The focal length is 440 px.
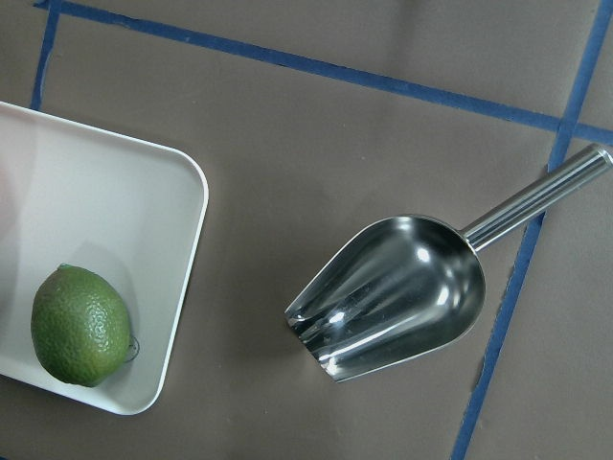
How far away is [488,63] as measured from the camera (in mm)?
315

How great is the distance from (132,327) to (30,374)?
105 mm

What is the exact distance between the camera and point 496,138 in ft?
1.045

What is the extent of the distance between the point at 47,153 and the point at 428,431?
0.376m

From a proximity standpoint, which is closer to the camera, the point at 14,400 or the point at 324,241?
the point at 324,241

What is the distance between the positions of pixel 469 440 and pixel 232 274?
0.226 meters

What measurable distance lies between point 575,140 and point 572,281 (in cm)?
10.1

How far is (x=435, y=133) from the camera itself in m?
0.324

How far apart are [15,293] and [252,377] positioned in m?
0.212

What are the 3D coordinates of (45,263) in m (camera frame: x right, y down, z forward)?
(-0.217, 0.029, 0.367)

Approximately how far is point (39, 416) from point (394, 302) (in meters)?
0.327

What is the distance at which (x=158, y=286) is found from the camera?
356mm

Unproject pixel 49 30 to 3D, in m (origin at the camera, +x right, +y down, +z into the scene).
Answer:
(-0.208, -0.159, 0.354)

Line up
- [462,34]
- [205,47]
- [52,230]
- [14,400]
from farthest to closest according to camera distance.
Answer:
[14,400] > [52,230] > [205,47] > [462,34]

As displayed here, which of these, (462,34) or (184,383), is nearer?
(462,34)

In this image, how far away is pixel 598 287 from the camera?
320 millimetres

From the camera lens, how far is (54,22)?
353 millimetres

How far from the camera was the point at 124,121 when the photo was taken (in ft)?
1.159

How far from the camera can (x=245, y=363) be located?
14.17 inches

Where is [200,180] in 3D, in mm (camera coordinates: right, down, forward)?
(-83, -37, 343)

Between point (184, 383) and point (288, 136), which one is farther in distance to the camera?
point (184, 383)

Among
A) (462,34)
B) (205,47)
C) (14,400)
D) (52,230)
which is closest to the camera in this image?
(462,34)

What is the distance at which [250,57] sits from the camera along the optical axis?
1.102 feet
